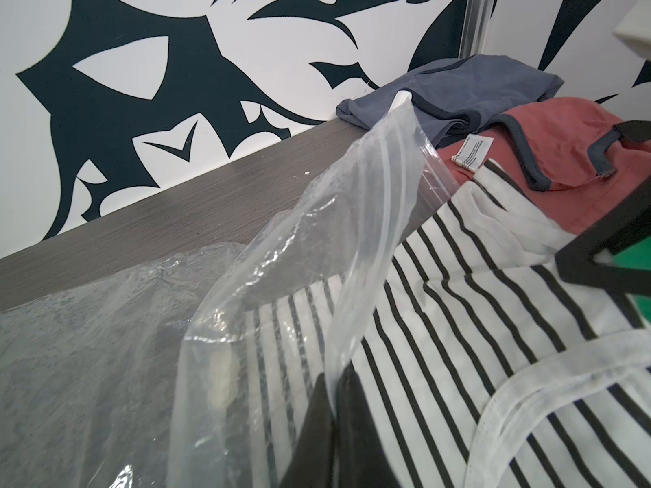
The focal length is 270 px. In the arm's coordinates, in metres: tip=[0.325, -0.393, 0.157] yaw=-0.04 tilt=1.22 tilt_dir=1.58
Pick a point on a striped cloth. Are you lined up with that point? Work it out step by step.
Striped cloth: at (525, 383)
Going straight down, the gripper lands at: (353, 449)
Error right in the picture ≈ 0.089 m
Error up in the picture ≈ 0.015 m
Picture right, in the arm's axes = (cos(yaw), sin(yaw)) = (cos(-0.04), sin(-0.04)) = (0.999, -0.040)
Picture up, in the arm's axes = (-sin(yaw), cos(yaw)) = (0.040, 0.999)
Move = error right · picture right + error up · picture up = 0.089 · (0.999, -0.040) + 0.015 · (0.040, 0.999) = (0.090, 0.011) m
Target = tip + move = (0.325, -0.393) + (0.090, 0.011) = (0.415, -0.382) m
Distance to move = √(0.090² + 0.011²) = 0.091 m
Lined up (within 0.02 m)? 0.091 ≥ 0.02, so no
